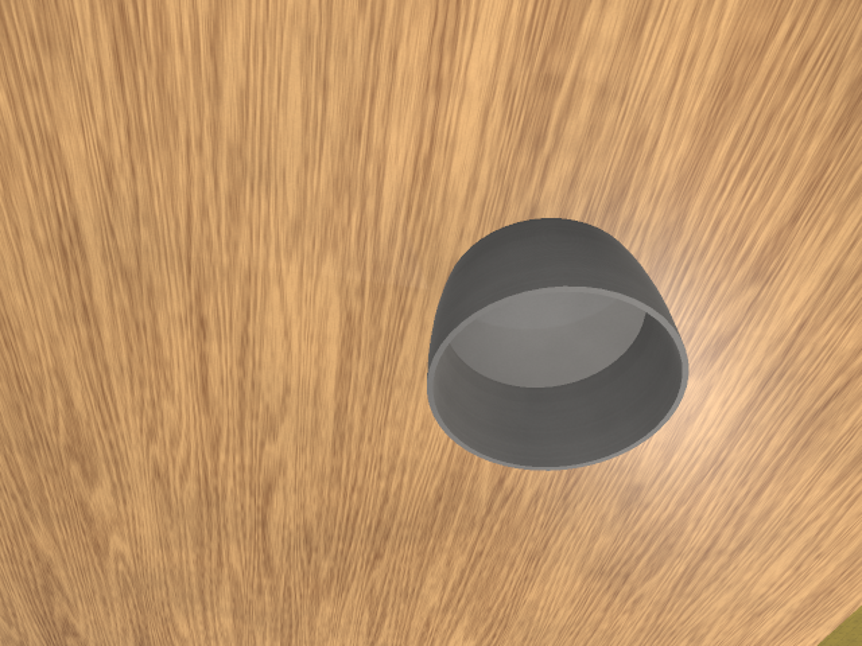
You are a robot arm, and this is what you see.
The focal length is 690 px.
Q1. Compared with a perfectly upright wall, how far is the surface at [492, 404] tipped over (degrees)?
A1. 7

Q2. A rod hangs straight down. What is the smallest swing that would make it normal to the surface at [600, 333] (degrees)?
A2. 0

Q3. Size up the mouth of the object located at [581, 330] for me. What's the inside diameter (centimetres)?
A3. 8.3

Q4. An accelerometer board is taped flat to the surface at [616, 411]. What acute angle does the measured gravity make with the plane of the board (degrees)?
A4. 4

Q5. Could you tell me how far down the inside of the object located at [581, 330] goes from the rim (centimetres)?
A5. 3.9

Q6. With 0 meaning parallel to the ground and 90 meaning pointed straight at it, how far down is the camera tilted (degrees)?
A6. 50

